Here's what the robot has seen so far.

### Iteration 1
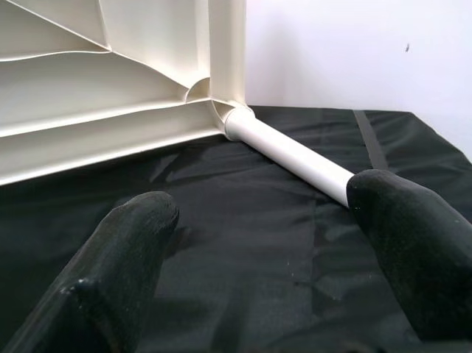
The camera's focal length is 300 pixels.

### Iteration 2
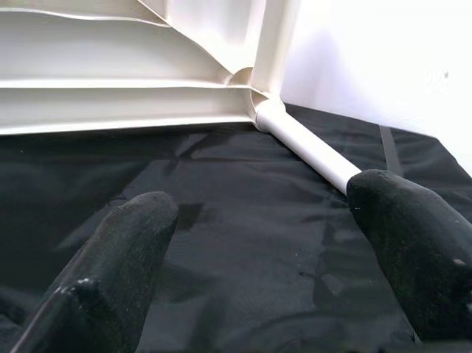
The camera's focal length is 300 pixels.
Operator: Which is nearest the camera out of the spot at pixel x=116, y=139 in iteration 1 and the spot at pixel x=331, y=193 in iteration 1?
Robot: The spot at pixel x=331, y=193 in iteration 1 is the nearer one.
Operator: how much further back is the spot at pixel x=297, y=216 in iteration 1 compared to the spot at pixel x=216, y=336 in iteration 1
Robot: Roughly 9.2 cm farther from the camera.
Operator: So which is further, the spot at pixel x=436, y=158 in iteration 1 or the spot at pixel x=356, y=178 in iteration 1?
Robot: It's the spot at pixel x=436, y=158 in iteration 1.
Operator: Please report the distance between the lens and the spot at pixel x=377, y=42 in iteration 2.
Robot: Looks like 50.7 cm.
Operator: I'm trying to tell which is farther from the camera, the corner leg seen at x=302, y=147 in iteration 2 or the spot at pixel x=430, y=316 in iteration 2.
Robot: I'd go with the corner leg seen at x=302, y=147 in iteration 2.
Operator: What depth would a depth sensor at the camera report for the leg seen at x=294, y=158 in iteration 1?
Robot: 34.0 cm from the camera.
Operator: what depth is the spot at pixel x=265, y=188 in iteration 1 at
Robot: Its depth is about 32.6 cm.
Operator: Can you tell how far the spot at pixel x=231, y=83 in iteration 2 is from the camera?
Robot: Estimated at 43.3 cm.
